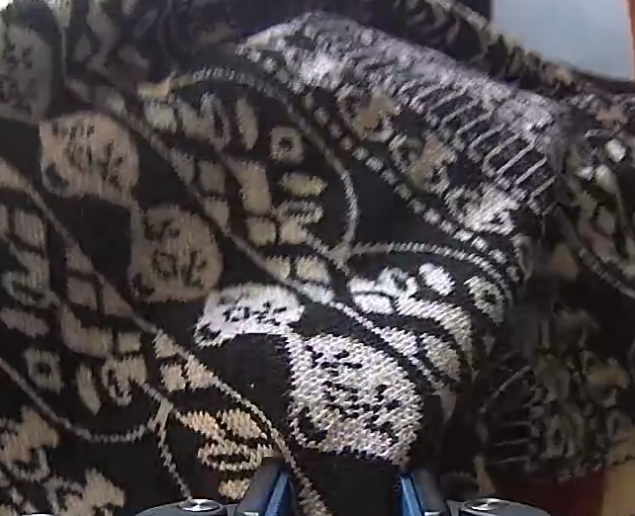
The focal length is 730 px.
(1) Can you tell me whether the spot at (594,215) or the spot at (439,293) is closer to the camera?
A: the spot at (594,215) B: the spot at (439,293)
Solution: B: the spot at (439,293)
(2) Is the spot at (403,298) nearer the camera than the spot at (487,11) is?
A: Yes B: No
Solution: A: Yes
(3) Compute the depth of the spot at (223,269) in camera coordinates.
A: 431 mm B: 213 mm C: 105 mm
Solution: B: 213 mm
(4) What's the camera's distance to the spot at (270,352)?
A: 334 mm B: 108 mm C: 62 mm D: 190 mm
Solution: D: 190 mm
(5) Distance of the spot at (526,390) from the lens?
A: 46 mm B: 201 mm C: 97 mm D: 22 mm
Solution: B: 201 mm
